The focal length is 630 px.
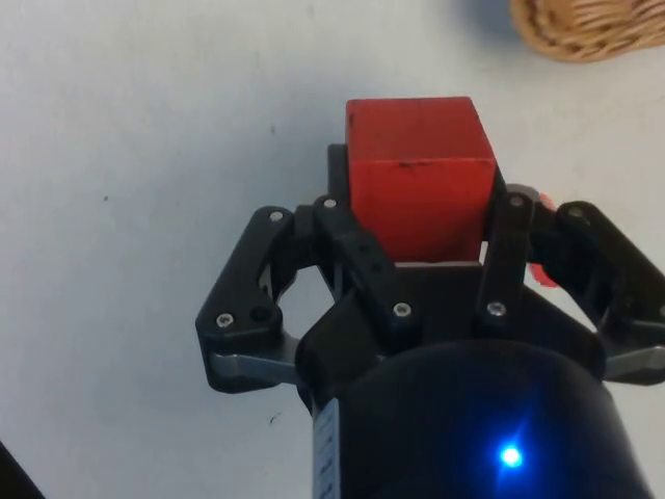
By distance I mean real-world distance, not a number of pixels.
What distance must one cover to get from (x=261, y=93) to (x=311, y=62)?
33mm

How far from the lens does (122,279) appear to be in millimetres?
431

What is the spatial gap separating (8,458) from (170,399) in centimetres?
16.2

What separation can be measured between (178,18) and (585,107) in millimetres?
231

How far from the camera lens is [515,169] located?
0.388 metres

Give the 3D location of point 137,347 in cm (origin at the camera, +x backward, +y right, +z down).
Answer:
(-46.8, -14.5, 6.4)

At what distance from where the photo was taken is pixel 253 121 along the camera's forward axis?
1.201 ft

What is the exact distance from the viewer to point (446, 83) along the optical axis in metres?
0.355

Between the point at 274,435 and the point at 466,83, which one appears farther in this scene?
the point at 274,435

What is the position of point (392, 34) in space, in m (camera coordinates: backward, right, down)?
(-0.339, 0.031, -0.120)

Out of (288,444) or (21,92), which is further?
(288,444)

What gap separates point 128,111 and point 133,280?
0.122 meters

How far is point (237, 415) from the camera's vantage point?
51.3 centimetres

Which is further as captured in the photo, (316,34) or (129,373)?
(129,373)

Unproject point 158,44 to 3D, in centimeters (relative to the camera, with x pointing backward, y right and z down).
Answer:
(-34.0, -9.4, -11.6)

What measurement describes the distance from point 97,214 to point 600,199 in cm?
31.7

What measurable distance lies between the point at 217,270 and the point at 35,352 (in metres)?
0.158

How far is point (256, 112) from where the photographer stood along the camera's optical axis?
1.192 feet

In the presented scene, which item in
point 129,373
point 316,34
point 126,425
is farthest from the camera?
point 126,425

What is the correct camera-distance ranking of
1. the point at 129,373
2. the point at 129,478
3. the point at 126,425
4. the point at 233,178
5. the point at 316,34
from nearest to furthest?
the point at 316,34 < the point at 233,178 < the point at 129,373 < the point at 126,425 < the point at 129,478

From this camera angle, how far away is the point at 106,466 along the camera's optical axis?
54.7 centimetres

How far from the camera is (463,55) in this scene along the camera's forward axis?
0.346 m

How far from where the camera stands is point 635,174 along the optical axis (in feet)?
1.285
